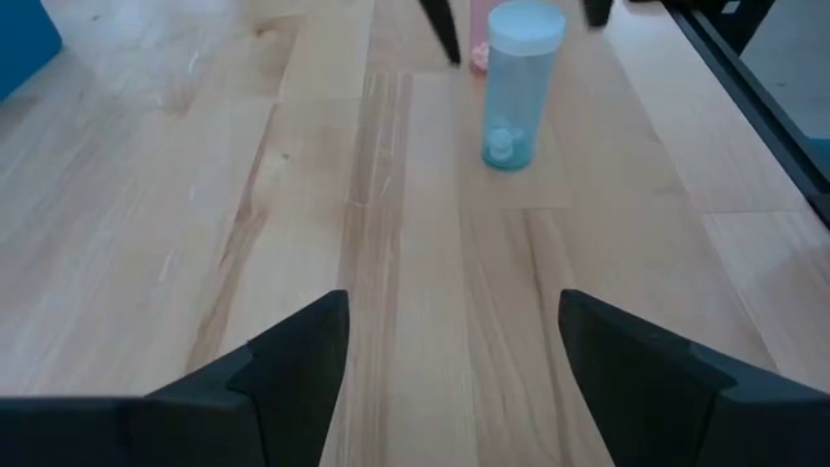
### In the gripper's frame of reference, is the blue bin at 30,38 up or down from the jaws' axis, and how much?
Up 3.2 inches.

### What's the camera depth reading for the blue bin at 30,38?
Roughly 9.8 inches.

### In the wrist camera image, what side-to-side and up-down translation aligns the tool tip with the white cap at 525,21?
Right 1.0 inches, then up 3.0 inches.

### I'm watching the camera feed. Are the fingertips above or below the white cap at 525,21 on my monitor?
Below.

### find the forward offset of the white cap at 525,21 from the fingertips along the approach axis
Roughly 2.3 inches.

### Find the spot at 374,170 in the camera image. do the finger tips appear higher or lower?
Lower.

